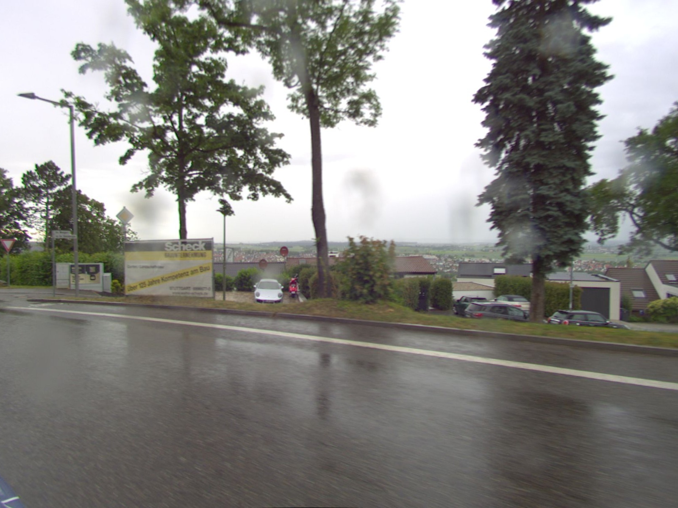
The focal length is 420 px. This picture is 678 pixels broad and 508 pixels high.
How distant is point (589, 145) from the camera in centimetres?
1299

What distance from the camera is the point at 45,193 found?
6393 centimetres

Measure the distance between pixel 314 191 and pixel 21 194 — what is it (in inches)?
2785

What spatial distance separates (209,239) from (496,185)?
29.2 feet

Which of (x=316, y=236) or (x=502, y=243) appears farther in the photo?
(x=502, y=243)

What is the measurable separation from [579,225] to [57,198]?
71496mm

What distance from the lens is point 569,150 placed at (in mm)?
12442

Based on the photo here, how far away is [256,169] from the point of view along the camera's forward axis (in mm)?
14233

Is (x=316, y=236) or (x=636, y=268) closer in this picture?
(x=316, y=236)

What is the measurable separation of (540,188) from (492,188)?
1299 millimetres

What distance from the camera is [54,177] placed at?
65.3 m

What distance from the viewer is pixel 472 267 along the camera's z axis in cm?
5187

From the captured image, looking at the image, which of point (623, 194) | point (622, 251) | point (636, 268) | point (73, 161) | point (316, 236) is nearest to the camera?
point (316, 236)

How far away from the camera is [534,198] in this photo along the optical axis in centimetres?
1287

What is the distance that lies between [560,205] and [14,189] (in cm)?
7763

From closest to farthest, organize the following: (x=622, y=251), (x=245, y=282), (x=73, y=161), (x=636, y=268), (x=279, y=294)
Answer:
(x=622, y=251), (x=73, y=161), (x=279, y=294), (x=245, y=282), (x=636, y=268)

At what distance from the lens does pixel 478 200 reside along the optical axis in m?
14.4

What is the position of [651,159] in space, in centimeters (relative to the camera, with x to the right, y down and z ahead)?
(1032, -304, 1473)

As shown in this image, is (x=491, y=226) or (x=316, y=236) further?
(x=491, y=226)

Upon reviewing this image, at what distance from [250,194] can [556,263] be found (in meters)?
10.8

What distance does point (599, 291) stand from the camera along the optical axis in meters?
33.2

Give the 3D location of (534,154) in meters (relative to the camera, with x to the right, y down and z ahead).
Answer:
(5.47, -2.72, 12.27)

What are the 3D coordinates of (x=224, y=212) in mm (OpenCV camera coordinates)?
(-4117, -1456, 14931)
